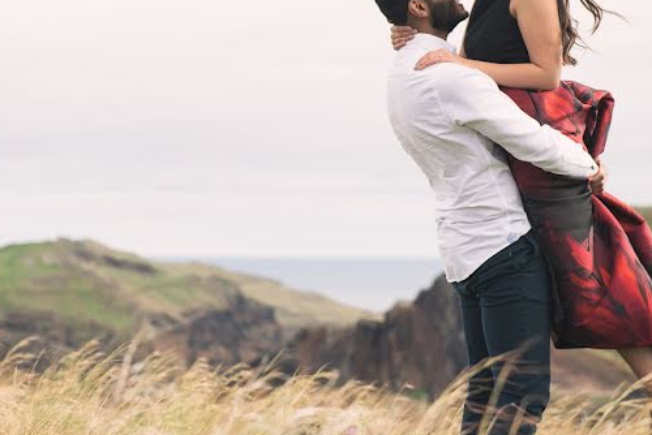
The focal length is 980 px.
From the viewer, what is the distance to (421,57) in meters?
4.39

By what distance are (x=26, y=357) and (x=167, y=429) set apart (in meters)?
2.18

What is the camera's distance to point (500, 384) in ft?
14.0

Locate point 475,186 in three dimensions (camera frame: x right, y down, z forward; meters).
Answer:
(0.66, -0.14, 4.40)

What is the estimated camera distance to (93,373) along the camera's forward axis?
716 cm

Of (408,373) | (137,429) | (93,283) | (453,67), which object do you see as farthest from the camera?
(93,283)

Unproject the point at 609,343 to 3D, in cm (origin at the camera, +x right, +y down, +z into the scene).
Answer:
(131, 58, 461)

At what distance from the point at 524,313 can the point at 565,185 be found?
1.99 ft

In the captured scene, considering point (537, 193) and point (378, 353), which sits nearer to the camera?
point (537, 193)

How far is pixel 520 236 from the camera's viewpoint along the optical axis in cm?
438

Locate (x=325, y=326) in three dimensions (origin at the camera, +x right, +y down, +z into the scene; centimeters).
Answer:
(-3, 362, 3267)

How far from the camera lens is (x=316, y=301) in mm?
70778

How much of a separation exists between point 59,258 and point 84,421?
54155 millimetres

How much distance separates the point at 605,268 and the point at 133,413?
2699 millimetres

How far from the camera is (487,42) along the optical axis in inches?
185

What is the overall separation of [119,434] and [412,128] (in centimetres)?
245

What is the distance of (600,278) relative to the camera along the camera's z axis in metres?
4.56

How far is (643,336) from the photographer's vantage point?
461 cm

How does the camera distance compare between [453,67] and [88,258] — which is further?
[88,258]

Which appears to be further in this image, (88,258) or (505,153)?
(88,258)

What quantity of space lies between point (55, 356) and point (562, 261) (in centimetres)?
626

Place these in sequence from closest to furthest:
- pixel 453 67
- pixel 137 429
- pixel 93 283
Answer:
pixel 453 67
pixel 137 429
pixel 93 283

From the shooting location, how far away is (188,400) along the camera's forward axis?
259 inches
